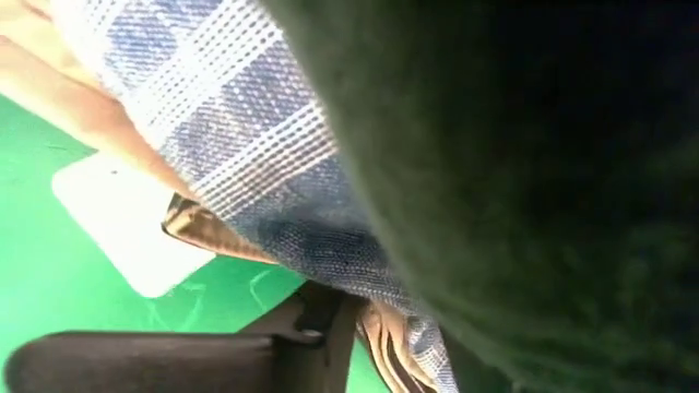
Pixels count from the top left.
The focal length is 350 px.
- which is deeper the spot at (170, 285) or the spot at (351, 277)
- The spot at (170, 285).
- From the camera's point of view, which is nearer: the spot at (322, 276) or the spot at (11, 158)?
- The spot at (322, 276).
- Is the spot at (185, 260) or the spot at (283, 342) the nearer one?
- The spot at (283, 342).
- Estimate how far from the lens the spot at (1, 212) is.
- 116 millimeters.
